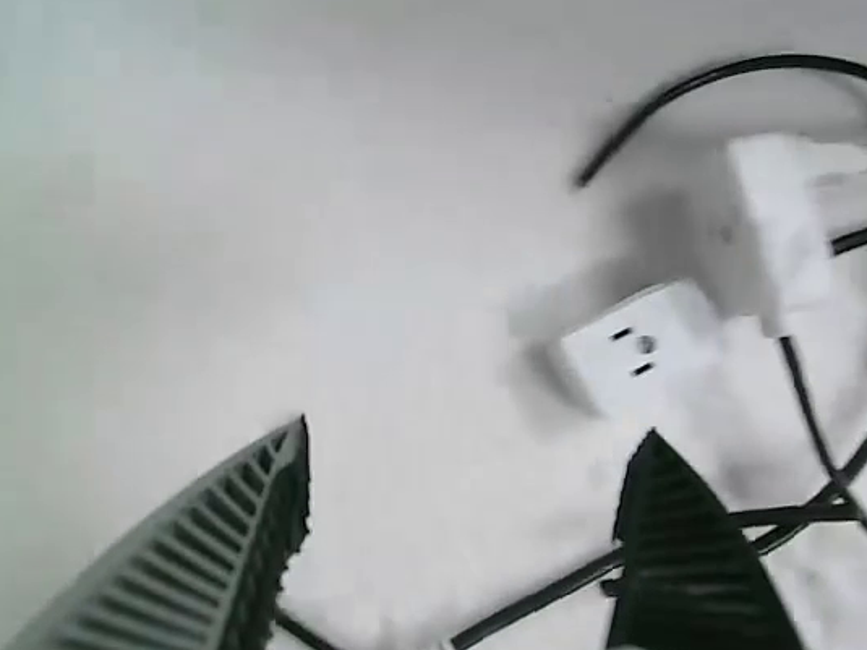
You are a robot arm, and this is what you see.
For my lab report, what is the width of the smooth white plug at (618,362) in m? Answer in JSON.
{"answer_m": 0.035}
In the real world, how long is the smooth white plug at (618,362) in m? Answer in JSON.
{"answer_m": 0.057}
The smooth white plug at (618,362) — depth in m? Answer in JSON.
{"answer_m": 0.251}
